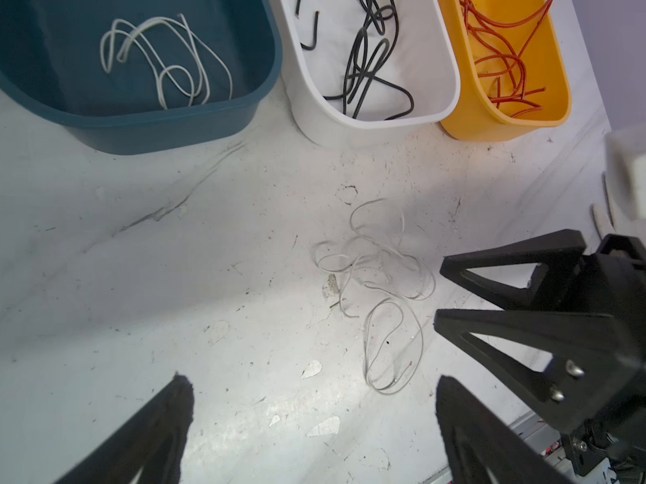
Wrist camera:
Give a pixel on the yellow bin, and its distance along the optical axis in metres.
(504,125), 0.29 m
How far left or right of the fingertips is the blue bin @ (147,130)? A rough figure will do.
left 0.10 m
